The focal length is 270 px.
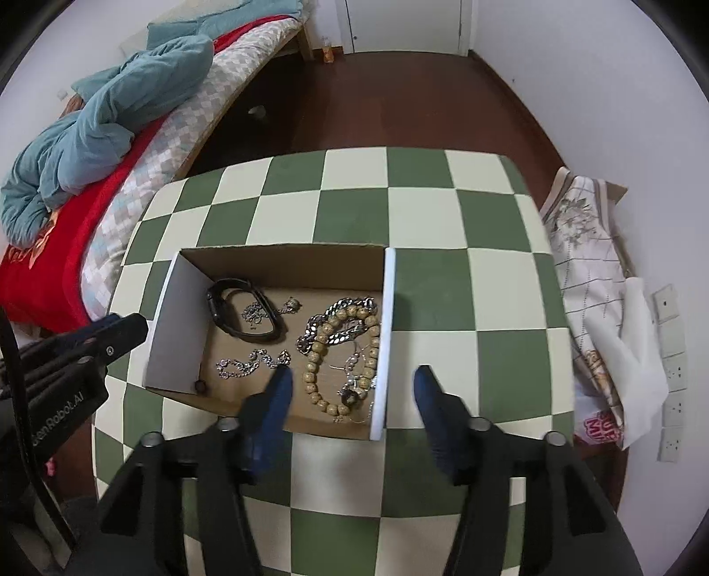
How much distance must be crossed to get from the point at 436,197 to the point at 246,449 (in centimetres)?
28.3

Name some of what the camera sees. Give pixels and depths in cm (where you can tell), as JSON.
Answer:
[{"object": "bed", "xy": [67, 235]}, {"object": "black wristband", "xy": [241, 310], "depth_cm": 24.8}, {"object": "heavy silver chain", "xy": [330, 312]}, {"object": "open cardboard box", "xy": [173, 319], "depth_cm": 19.4}, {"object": "wooden bead bracelet", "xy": [341, 354]}]

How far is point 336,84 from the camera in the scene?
1.197 meters

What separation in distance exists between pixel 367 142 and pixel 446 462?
3.673ft

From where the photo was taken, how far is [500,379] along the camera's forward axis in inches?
7.87

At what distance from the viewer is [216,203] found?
31.0 cm

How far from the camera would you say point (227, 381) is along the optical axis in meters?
0.226

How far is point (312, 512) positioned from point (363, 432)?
0.346 ft

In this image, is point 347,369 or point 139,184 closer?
point 347,369

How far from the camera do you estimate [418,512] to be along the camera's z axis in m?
0.169

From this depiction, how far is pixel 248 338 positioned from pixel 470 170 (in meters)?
0.308

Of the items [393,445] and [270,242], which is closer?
[393,445]

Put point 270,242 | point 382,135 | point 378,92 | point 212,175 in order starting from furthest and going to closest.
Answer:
point 378,92, point 382,135, point 212,175, point 270,242

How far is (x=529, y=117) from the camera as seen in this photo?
0.891 metres

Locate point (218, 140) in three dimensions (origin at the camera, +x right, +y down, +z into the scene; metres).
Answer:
(-0.690, -0.825, 1.106)

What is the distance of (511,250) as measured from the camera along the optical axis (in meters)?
0.239

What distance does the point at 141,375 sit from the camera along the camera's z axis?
0.780 ft

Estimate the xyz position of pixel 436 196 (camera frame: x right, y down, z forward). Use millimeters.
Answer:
(90, -114, 272)
